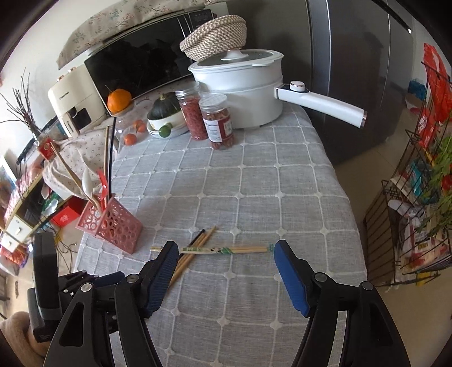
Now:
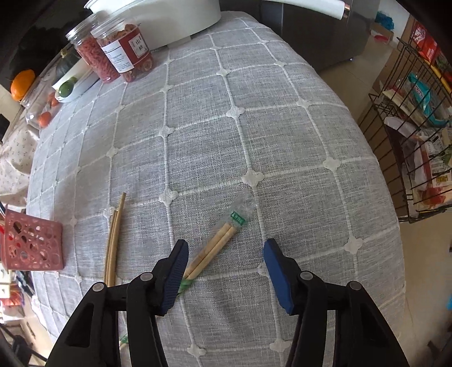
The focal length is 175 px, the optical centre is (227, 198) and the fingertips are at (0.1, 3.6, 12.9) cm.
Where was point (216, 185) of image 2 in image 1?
[262, 231]
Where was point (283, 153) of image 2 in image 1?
[299, 222]
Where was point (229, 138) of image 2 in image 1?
[274, 209]
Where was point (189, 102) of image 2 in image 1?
[255, 181]
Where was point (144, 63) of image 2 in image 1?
[228, 140]
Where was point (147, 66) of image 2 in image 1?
[229, 143]
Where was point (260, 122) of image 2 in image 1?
[292, 203]
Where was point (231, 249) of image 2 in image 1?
[263, 264]
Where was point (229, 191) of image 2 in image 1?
[268, 236]
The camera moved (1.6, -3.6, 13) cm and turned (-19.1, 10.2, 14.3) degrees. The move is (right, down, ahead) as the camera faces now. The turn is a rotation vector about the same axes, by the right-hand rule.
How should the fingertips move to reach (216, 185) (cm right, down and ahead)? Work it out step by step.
In image 1: (262, 231)
Lens distortion: too large to triangulate
Depth ≈ 13.8 cm
Right of the camera = (x - centre x) · depth / focal length = (216 - 227) · 13.8 / 175 = -0.9 cm
Down from the camera = (y - centre y) · depth / focal length = (185 - 198) · 13.8 / 175 = -1.0 cm
Offset = (right, down, depth) - fingertips = (-0.9, -1.0, 13.8) - (0.1, 3.6, 12.9) = (-1.0, -4.6, 0.9) cm
Between the fingers? no
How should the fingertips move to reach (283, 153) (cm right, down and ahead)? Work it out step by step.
In image 1: (299, 222)
Lens distortion: too large to triangulate
Depth ≈ 13.6 cm
Right of the camera ≈ 4.6 cm
Down from the camera ≈ -3.7 cm
Offset = (right, down, depth) - fingertips = (4.6, -3.7, 13.6) - (0.1, 3.6, 12.9) = (4.5, -7.3, 0.7) cm
Between the fingers? no
